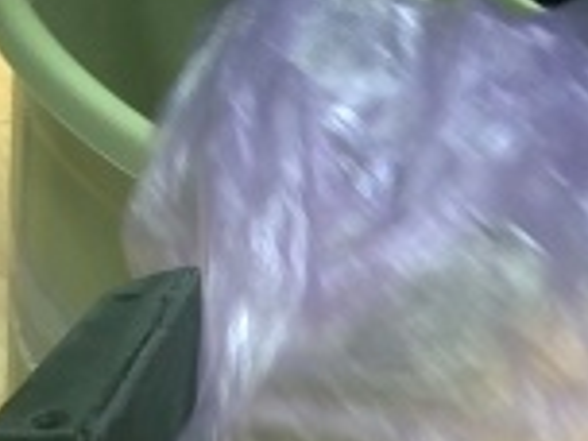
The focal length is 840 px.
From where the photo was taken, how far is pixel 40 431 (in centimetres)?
6.7

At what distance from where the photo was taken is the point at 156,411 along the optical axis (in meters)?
0.08

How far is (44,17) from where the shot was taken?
0.28 m

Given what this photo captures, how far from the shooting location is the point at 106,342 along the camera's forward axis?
82 mm

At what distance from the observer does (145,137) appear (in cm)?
18.0

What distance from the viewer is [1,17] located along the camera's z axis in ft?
0.67

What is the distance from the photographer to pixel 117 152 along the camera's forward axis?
18.1 cm

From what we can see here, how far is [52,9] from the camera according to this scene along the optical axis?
11.07 inches

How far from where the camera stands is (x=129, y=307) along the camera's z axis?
0.09m

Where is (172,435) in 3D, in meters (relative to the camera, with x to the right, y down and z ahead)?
(-0.012, 0.022, 0.087)
